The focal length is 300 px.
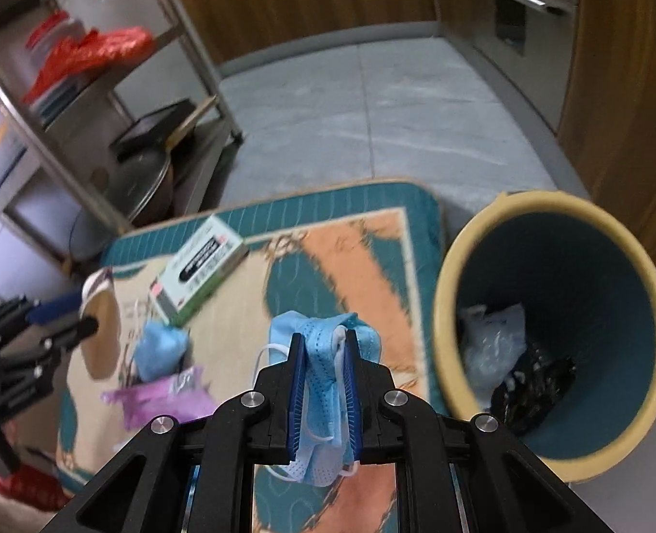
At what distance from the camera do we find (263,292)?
11.59 inches

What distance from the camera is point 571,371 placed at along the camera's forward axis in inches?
10.88

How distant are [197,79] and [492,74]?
1305 mm

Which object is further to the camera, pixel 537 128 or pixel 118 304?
pixel 537 128

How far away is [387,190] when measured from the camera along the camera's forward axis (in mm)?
313

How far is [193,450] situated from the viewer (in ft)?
0.20

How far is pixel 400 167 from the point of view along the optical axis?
66.1 centimetres

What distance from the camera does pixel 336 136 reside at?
2.560ft

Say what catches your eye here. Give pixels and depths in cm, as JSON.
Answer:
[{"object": "yellow-rimmed teal bin", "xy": [441, 318], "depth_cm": 20.2}, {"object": "crumpled blue face mask", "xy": [323, 337], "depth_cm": 12.6}]

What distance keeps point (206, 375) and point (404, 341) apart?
0.625 feet

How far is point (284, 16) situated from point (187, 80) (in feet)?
1.86

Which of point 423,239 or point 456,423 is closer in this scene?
point 456,423

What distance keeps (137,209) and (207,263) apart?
0.956 feet

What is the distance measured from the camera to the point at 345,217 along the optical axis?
1.011 ft

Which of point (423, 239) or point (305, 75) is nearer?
point (423, 239)

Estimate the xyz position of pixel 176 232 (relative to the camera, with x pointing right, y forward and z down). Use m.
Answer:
(-0.212, 0.376, -0.048)

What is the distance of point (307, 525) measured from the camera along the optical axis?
0.17 meters

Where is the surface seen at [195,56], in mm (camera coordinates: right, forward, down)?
(-365, 610, -585)
